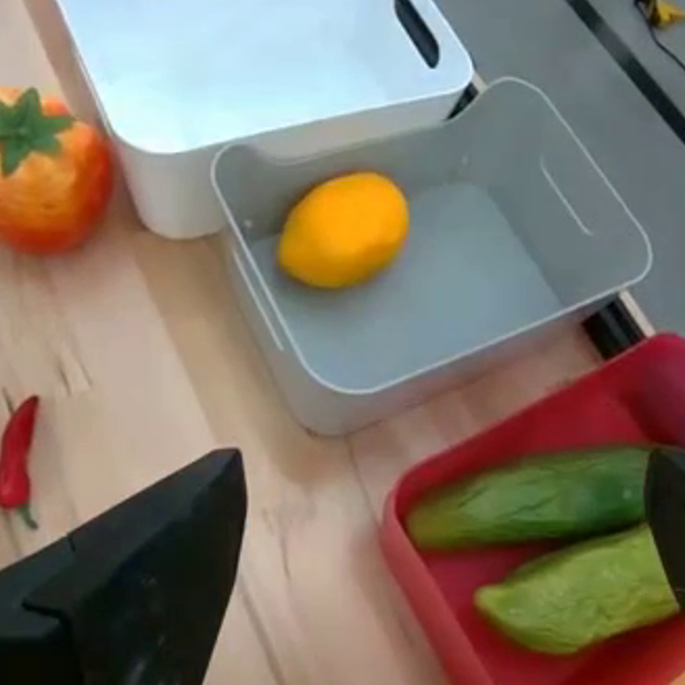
<question>Confirm or deny: the yellow lemon at [345, 228] is wider than 5cm.</question>
<answer>Yes</answer>
